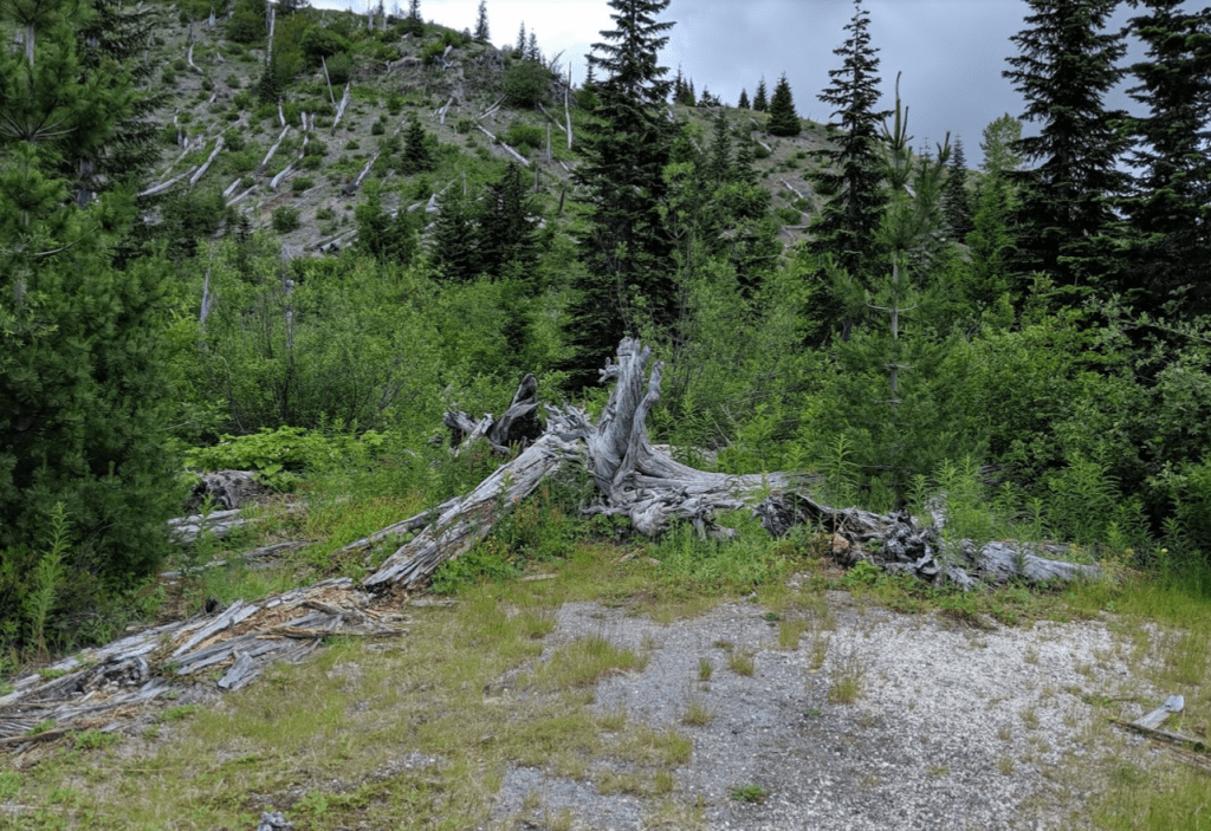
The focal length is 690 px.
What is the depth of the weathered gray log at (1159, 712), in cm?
473.4
